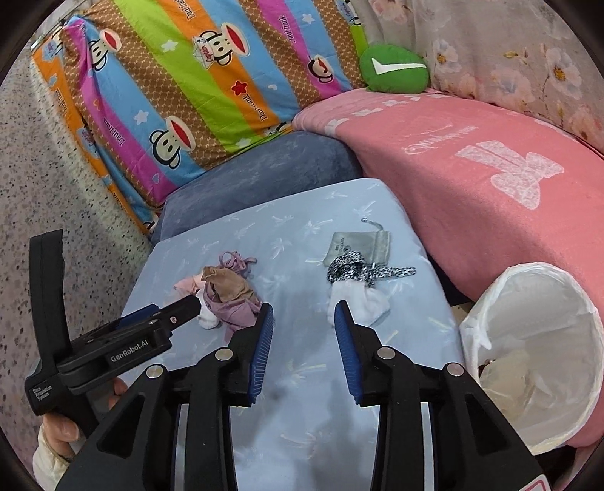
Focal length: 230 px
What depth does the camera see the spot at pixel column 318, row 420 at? 20.5 cm
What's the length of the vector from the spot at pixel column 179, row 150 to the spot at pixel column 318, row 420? 101.1 cm
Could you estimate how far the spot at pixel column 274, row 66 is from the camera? 74.5 cm
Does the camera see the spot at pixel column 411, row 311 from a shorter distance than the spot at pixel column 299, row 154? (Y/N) Y
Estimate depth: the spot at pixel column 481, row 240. 32.9 cm
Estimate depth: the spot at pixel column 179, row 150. 80.7 cm
